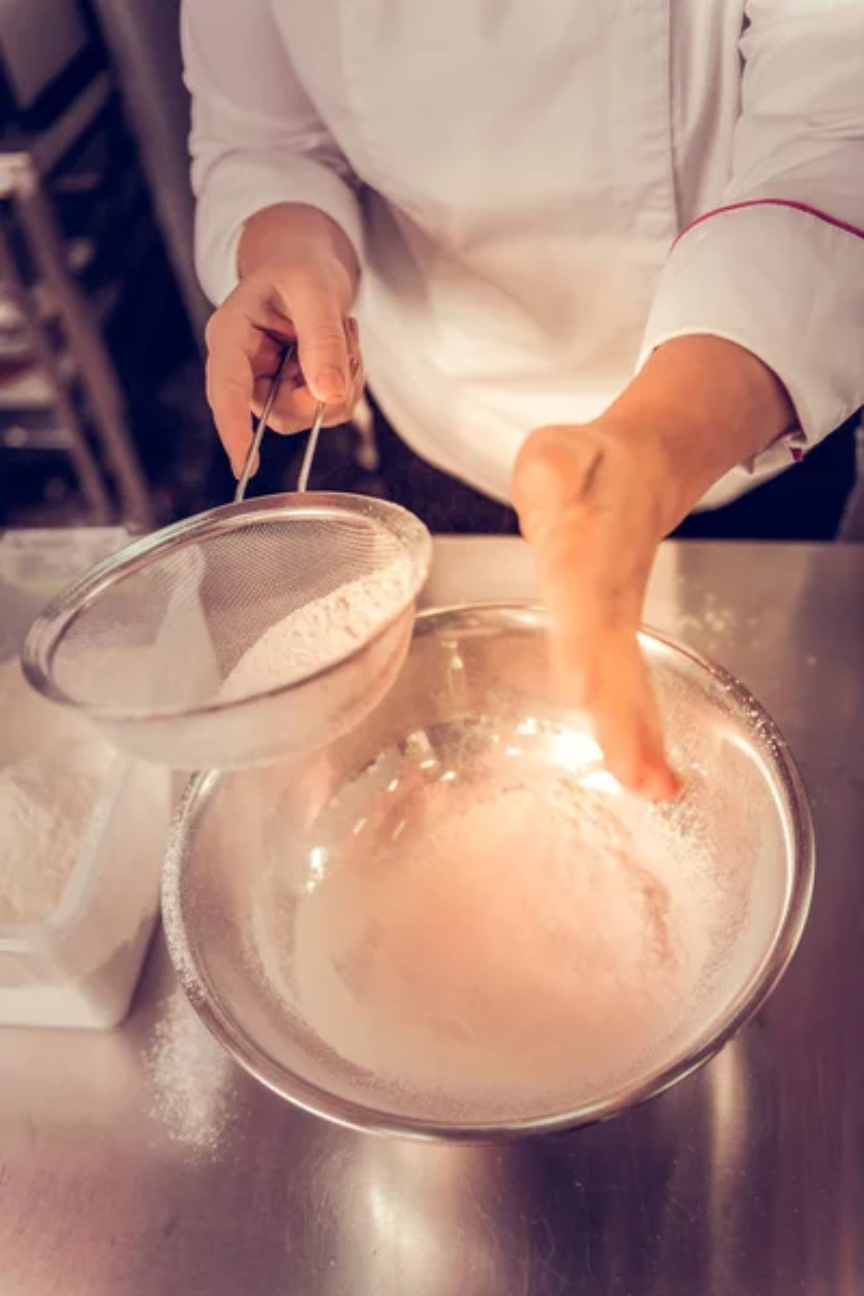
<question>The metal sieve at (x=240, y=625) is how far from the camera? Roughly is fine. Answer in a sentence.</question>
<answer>From the lens, the metal sieve at (x=240, y=625) is about 760 mm away.</answer>
